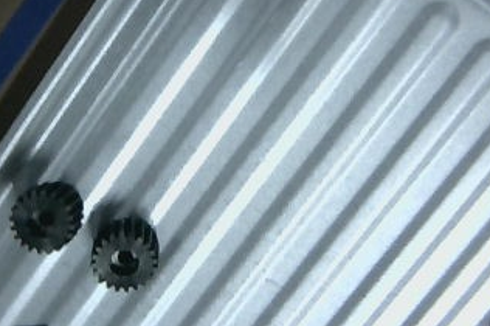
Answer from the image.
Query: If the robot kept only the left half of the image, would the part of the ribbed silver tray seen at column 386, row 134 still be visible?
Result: No
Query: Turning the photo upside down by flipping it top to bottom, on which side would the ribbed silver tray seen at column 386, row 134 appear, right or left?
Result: Right
